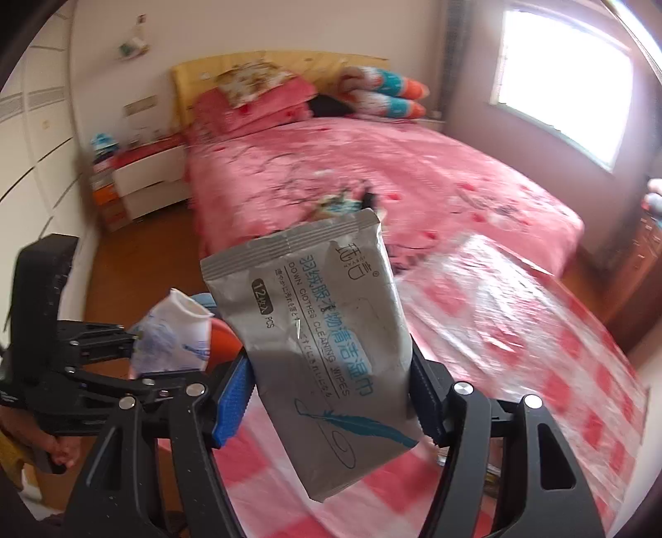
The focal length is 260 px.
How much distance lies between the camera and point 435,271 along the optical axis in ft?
1.217

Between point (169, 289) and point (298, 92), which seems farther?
point (298, 92)

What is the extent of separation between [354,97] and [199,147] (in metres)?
1.216

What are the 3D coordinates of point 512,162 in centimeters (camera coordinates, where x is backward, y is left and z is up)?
(-194.0, -182.0, 113.5)

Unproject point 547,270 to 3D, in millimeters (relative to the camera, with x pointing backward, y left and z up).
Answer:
(-546, -623, 10)

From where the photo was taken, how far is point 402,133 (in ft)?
4.879

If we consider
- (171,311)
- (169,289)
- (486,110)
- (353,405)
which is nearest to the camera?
(353,405)

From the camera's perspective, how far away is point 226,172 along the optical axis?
835mm

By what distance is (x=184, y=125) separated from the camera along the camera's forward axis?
4.448ft

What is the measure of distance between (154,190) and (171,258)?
54.1cm

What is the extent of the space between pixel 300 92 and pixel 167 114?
3.307 ft

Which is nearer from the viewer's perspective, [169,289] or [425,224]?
[425,224]

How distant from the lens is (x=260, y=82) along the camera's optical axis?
109.6cm

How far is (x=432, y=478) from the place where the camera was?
0.166 m

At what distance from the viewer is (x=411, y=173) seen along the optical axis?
0.900 m

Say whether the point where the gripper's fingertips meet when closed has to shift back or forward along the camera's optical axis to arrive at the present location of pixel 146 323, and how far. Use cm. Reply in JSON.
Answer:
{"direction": "forward", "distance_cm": 2.4}

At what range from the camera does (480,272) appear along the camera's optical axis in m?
0.378

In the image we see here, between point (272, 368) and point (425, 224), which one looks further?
point (425, 224)

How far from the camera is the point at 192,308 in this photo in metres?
0.162

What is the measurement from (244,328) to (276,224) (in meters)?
0.533

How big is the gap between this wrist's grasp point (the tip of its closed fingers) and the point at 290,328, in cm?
3.9

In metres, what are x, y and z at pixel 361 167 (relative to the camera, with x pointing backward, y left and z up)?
(-0.909, -0.107, 0.405)

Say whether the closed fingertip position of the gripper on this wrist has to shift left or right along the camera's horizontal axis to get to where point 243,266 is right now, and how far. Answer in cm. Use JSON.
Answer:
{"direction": "left", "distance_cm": 4.0}

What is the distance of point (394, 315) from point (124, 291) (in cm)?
145.1

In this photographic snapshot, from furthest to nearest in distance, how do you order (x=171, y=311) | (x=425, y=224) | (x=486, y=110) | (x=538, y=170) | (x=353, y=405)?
(x=486, y=110)
(x=538, y=170)
(x=425, y=224)
(x=171, y=311)
(x=353, y=405)

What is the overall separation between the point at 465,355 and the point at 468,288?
0.121 m

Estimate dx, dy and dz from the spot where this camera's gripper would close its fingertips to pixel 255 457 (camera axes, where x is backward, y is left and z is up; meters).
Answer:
(-0.049, 0.072, -0.129)
